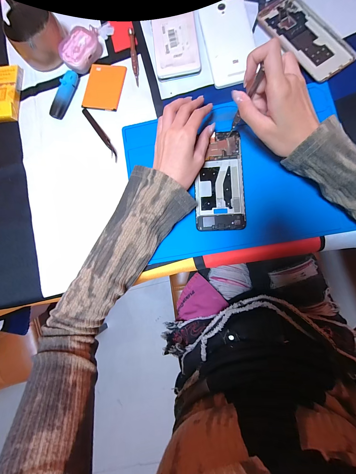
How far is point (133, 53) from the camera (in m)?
0.35
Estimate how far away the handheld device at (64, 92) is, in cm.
35.8
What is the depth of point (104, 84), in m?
0.35
